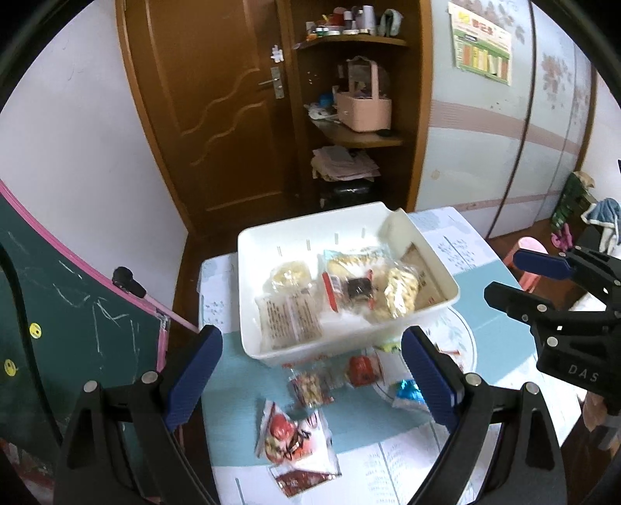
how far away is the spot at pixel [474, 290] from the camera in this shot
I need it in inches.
15.2 inches
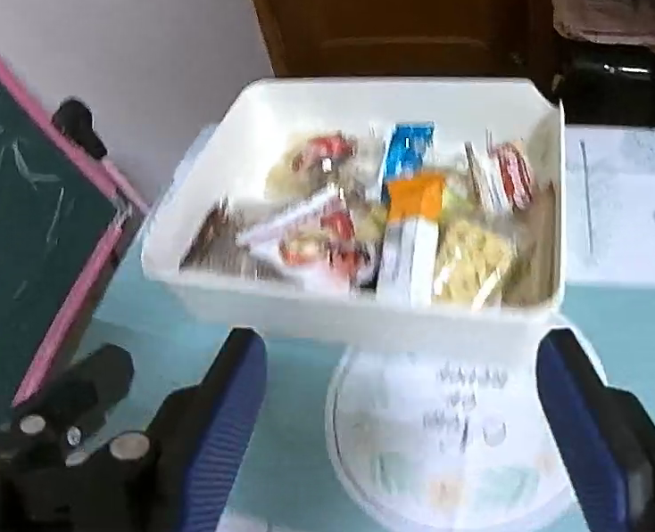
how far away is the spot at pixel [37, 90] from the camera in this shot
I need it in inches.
36.4 inches
